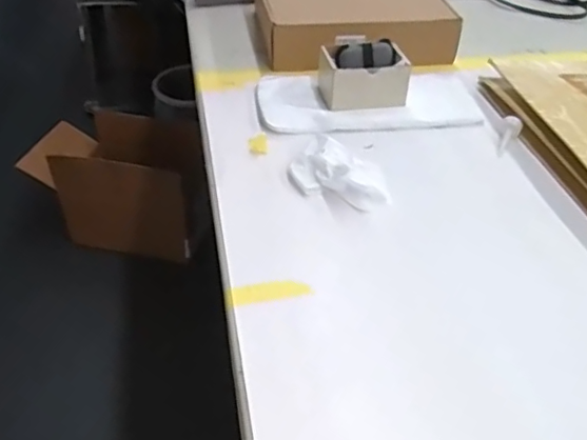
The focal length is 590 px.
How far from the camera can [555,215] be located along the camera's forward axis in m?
0.723

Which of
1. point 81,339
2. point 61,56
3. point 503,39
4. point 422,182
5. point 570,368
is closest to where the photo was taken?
point 570,368

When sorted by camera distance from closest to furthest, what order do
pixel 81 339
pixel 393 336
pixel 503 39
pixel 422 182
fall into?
pixel 393 336
pixel 422 182
pixel 503 39
pixel 81 339

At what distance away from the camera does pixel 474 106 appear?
2.916 ft

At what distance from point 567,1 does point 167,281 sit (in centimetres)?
116.5

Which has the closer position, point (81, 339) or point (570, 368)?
point (570, 368)

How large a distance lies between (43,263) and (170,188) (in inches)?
16.54

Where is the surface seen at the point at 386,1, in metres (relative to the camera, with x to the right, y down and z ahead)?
(0.171, -0.403, 1.080)

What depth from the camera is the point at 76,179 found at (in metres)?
1.593

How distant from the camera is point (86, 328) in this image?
1519 mm

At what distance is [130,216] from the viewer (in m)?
1.598

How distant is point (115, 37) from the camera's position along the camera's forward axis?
220.7 cm

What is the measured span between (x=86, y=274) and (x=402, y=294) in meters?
1.157

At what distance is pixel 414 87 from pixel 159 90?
116.5 centimetres

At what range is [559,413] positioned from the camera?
581mm

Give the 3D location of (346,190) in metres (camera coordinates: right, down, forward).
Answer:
(0.065, -0.037, 0.726)

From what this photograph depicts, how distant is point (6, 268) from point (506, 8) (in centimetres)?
141.6

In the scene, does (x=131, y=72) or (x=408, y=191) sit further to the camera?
(x=131, y=72)

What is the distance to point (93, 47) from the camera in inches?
88.39

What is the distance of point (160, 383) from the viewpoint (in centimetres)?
144.3

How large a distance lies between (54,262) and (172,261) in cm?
32.4

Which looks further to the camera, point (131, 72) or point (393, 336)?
point (131, 72)

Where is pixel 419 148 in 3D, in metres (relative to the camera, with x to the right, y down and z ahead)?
(0.176, -0.099, 0.813)
